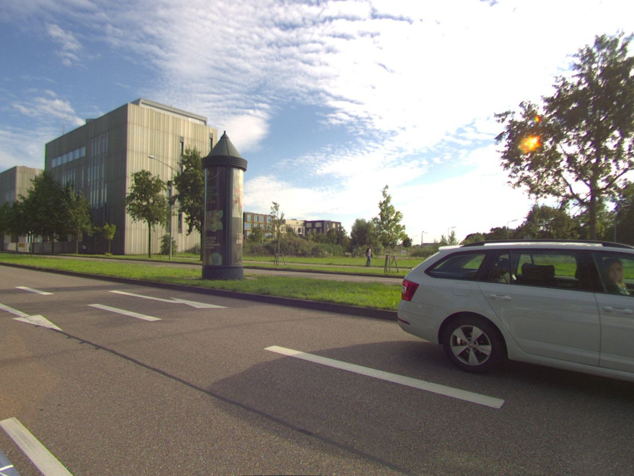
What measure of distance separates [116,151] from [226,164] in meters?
58.0

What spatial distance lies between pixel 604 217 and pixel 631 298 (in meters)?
20.1

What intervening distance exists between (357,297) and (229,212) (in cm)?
659

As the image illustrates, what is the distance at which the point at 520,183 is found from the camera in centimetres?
2143

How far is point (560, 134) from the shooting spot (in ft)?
57.6

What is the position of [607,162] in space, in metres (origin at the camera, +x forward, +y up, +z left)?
(20.22, 3.52, -13.93)

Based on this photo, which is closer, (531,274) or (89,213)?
(531,274)

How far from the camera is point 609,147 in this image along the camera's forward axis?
18.3m

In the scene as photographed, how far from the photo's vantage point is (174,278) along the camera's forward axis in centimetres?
1443

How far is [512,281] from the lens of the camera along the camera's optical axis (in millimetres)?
4523

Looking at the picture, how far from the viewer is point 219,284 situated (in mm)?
11533

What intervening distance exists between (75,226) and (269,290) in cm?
5404

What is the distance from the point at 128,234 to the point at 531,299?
64542 mm

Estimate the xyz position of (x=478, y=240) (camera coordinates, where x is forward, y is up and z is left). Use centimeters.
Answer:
(490, -3, -192)

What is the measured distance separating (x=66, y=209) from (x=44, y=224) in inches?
326

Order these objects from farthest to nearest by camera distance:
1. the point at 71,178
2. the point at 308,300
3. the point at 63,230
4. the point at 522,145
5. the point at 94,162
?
the point at 71,178 → the point at 94,162 → the point at 63,230 → the point at 522,145 → the point at 308,300

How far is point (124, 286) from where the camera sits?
13.4 metres

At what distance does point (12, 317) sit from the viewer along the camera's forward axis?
753 centimetres

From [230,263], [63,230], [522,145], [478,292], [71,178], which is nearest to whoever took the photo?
[478,292]

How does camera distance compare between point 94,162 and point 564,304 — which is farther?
point 94,162

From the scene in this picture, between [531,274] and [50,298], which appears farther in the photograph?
[50,298]

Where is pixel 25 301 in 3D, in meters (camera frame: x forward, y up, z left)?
(9.65, -1.59, 7.53)

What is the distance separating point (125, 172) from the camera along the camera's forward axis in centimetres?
6028
